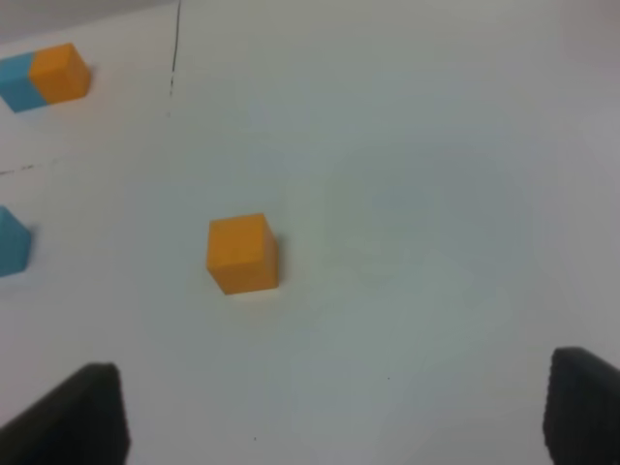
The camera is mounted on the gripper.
In the camera image, which way should you move to go from the blue cube at pixel <14, 234> toward the orange cube at pixel <242, 251>, right or left?
right
If the blue cube at pixel <14, 234> is pushed straight away from the orange cube at pixel <242, 251>, which way does the blue cube at pixel <14, 234> slide in the image, right or left?
left
